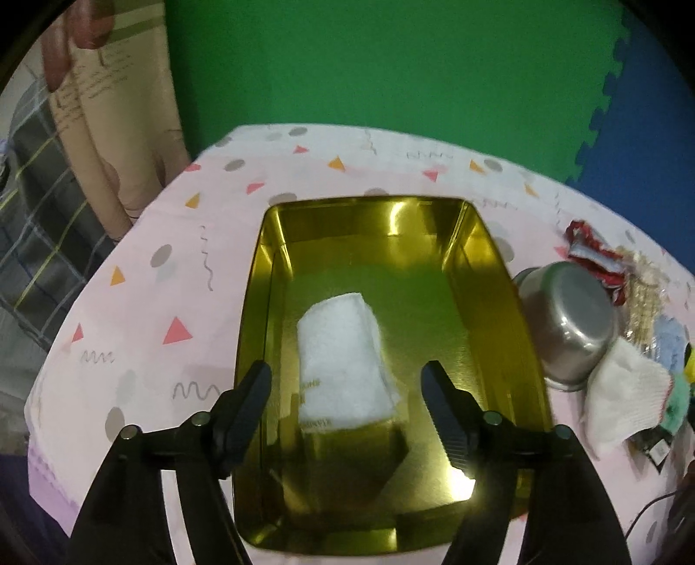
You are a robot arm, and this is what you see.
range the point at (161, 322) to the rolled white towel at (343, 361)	170mm
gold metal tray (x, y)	(487, 278)
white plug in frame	NO
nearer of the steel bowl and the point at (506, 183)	the steel bowl
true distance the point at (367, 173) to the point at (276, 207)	150mm
